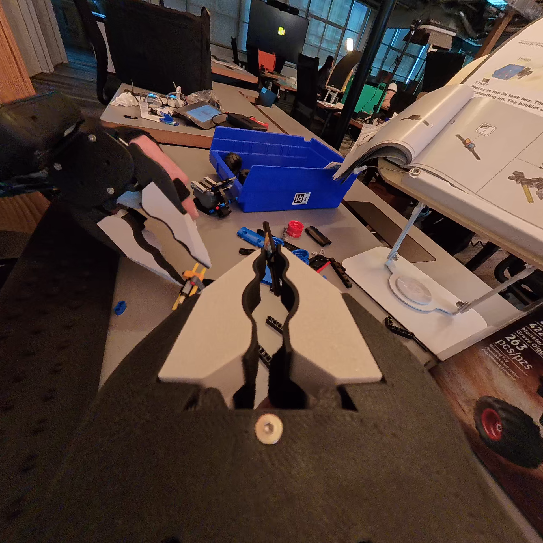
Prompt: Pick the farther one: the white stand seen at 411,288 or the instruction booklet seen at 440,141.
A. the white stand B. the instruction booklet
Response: A. the white stand

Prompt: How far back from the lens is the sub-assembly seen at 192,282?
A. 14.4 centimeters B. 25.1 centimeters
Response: B. 25.1 centimeters

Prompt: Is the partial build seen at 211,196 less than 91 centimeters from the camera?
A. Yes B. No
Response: A. Yes

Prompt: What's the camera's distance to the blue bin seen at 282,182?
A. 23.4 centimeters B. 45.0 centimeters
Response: B. 45.0 centimeters

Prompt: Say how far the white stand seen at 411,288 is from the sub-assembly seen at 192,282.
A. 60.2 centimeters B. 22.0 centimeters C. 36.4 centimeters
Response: C. 36.4 centimeters

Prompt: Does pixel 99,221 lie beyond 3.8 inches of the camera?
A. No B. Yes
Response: B. Yes

